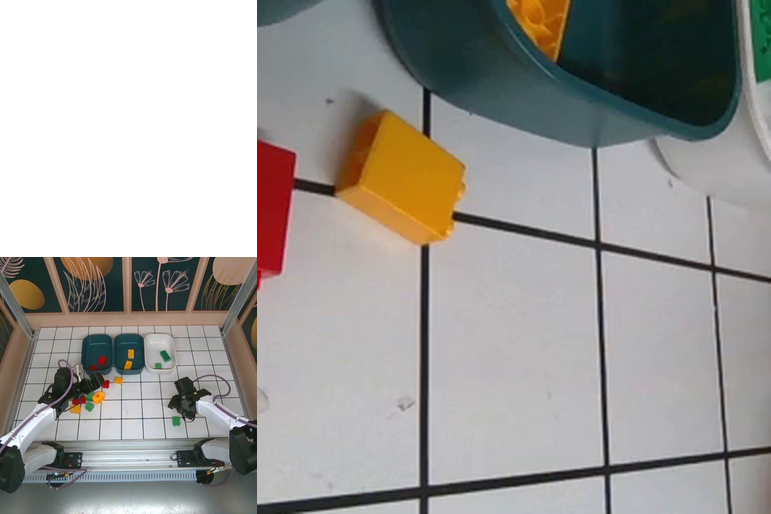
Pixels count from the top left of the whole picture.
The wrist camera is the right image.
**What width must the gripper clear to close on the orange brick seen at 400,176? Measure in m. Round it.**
It's about 0.04 m across.

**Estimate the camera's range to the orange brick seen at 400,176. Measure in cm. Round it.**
Estimated at 26 cm.

